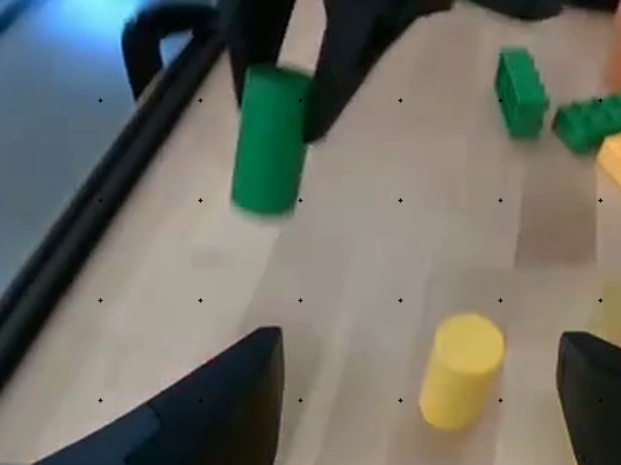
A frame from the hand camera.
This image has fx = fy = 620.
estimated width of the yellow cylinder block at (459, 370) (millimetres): 27
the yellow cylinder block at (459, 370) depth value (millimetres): 257
